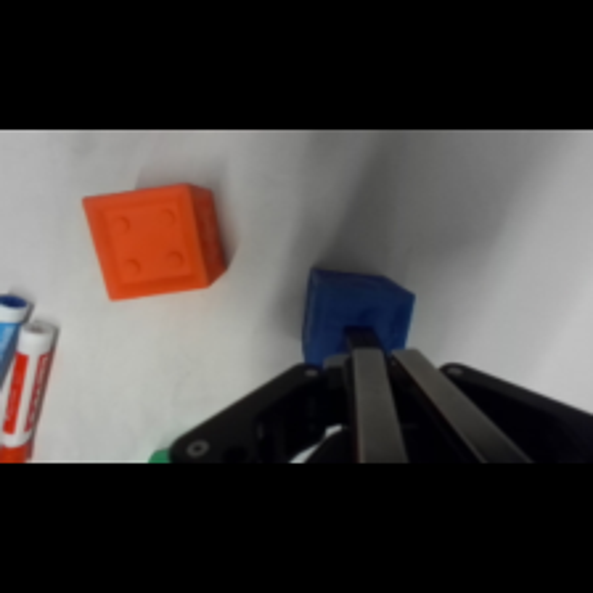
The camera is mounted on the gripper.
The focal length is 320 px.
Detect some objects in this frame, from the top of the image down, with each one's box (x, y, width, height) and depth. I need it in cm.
orange cube: [85, 185, 140, 117]; 16.7 cm
blue cube: [304, 270, 112, 95]; 17.4 cm
blue and white marker: [0, 296, 29, 93]; 20.8 cm
red and white marker: [0, 323, 56, 140]; 21.2 cm

